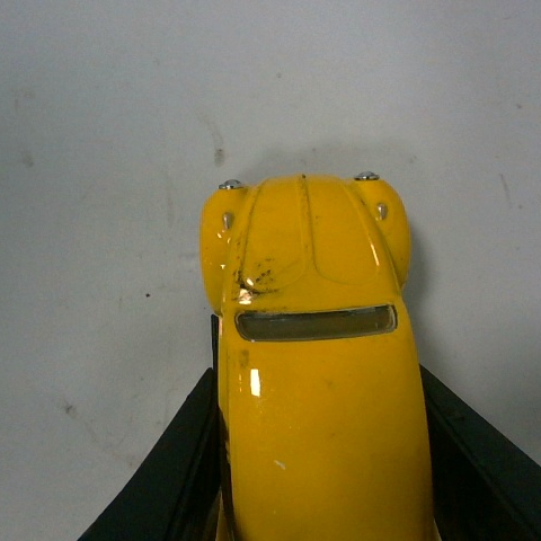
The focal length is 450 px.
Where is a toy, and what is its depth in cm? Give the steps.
Location: (307, 253)
Opposite edges: (217, 366), (415, 354)
Apparent span = √((415 - 217)² + (366 - 354)²) = 198 px
True span ≈ 3.7 cm
Depth = focal length × true span / apparent span = 450 × 3.7 / 198 = 8.4 cm
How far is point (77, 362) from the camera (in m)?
0.118
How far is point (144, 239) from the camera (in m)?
0.126
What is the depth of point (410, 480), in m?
0.074
